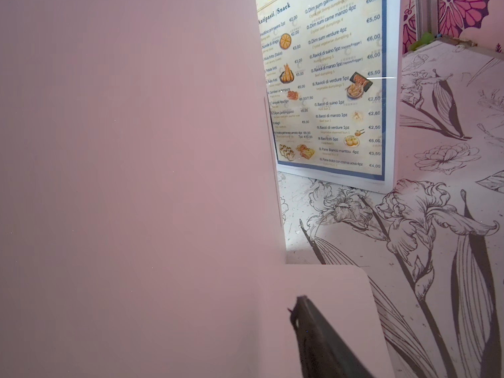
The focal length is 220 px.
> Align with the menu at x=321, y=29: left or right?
right
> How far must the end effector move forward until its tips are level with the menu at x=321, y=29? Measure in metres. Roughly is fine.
0.29
